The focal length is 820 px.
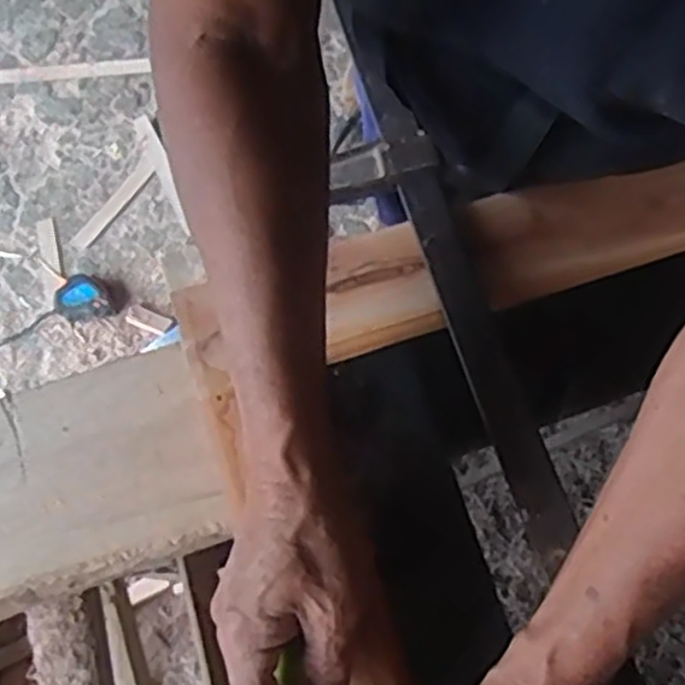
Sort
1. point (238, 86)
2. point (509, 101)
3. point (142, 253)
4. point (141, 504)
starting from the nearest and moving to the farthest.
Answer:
point (238, 86), point (509, 101), point (141, 504), point (142, 253)

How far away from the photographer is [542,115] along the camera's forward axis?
44.1cm

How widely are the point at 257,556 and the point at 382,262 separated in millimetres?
207

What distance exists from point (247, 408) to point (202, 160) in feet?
0.401

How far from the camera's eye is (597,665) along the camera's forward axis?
0.388m

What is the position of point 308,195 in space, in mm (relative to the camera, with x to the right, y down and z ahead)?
(-17, -75, 414)

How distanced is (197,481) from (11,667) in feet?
2.446

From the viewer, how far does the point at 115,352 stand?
131.6cm

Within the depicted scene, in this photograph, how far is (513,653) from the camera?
41.4 centimetres

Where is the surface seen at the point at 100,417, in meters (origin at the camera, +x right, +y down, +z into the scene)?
(-0.169, 0.052, 0.583)

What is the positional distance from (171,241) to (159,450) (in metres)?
0.831

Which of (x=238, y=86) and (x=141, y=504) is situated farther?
(x=141, y=504)

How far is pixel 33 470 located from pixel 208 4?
0.354m

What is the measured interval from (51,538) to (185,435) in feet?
0.354

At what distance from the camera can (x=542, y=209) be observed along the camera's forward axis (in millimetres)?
533

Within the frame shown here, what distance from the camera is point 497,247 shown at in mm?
524

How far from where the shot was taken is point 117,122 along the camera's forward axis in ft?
4.596

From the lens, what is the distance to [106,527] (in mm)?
561

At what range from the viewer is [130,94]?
1.413 meters

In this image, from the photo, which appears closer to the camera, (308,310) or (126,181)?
(308,310)

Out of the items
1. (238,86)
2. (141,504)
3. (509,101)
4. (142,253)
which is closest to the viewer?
(238,86)

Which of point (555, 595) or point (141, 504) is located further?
point (141, 504)

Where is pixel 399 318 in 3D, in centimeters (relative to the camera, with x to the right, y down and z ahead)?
(3.6, -1.5, 51.4)
